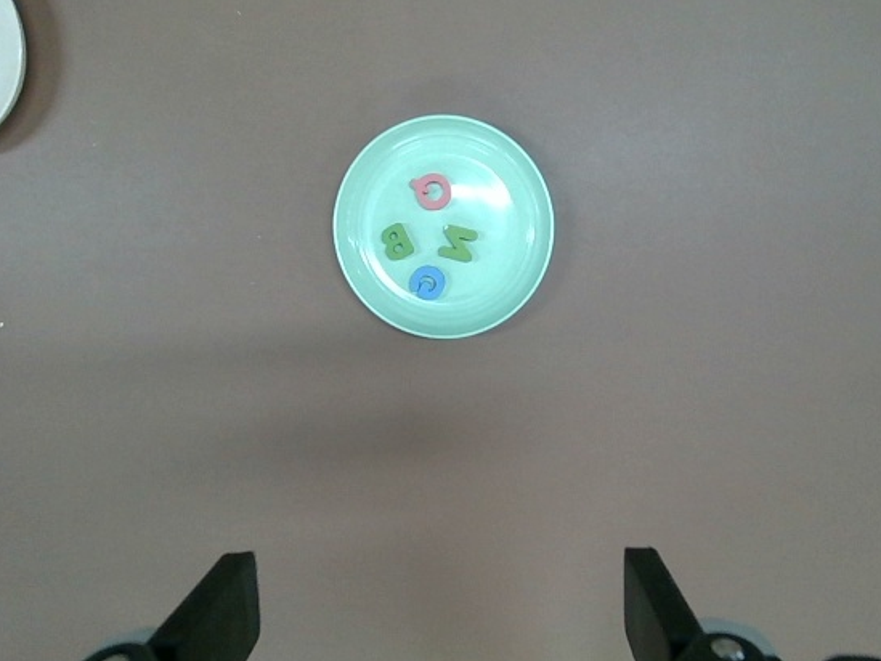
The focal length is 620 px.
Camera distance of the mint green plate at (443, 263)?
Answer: 58.2 cm.
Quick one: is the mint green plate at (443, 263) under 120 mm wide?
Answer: Nope.
